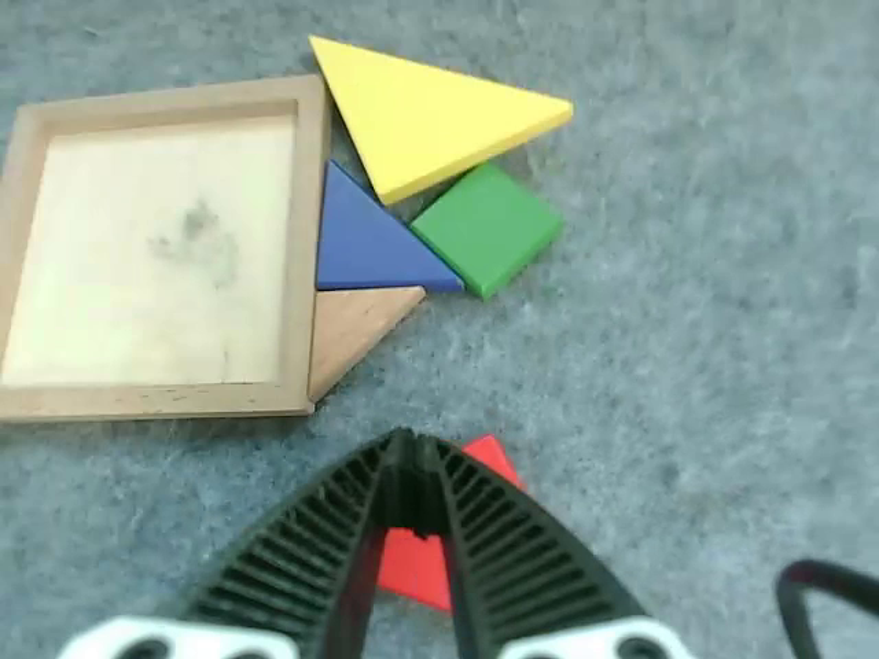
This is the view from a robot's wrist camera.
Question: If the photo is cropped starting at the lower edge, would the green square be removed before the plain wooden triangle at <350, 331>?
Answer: No.

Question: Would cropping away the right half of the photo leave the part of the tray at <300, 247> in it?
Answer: Yes.

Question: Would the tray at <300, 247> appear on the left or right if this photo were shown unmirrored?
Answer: Left.

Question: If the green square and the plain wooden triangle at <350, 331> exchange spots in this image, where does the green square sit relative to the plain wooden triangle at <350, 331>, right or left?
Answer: Left.

